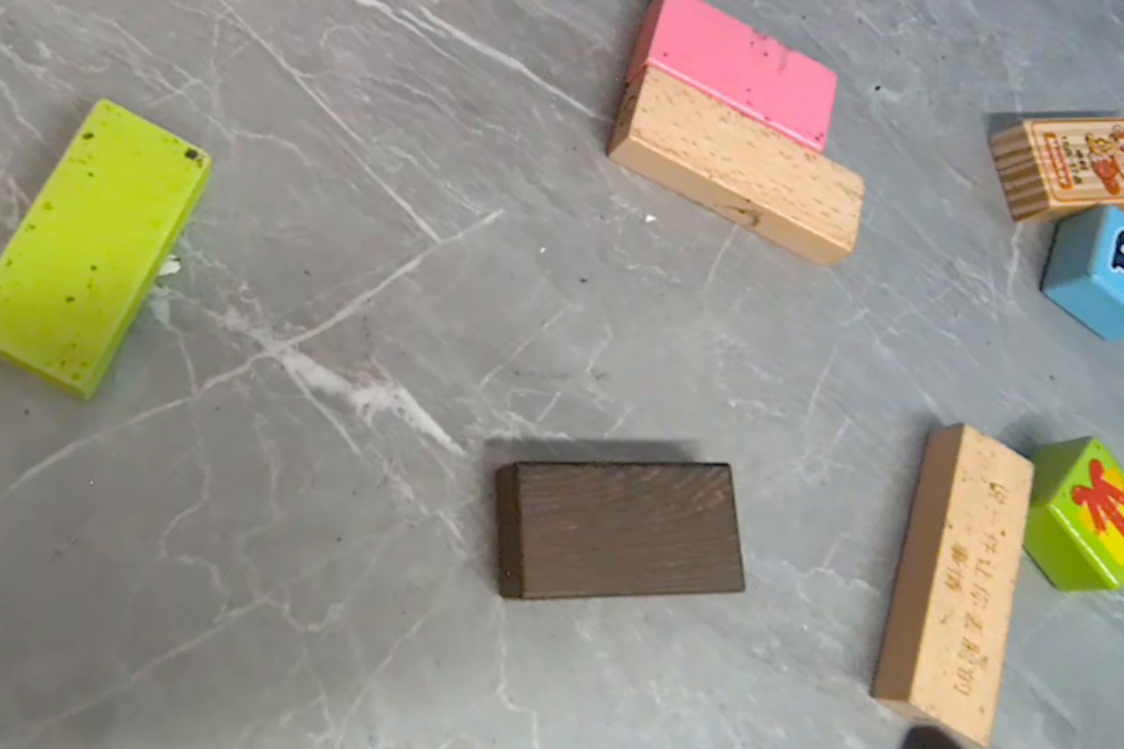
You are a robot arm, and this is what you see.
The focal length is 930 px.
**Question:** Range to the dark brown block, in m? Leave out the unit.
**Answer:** 0.226

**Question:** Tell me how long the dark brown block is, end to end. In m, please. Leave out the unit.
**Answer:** 0.062

